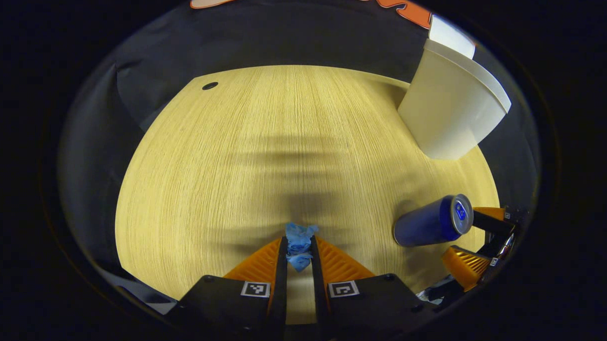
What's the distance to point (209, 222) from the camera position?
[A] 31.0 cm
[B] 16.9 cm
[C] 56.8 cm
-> [B] 16.9 cm
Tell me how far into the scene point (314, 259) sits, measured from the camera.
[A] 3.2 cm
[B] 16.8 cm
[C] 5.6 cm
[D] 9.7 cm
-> [D] 9.7 cm
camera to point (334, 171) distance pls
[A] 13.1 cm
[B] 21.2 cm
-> [B] 21.2 cm
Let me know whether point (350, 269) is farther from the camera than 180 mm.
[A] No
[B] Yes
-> [A] No
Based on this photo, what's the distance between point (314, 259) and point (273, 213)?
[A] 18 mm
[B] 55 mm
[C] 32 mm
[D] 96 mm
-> [D] 96 mm
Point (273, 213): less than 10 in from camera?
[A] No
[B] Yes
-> [B] Yes
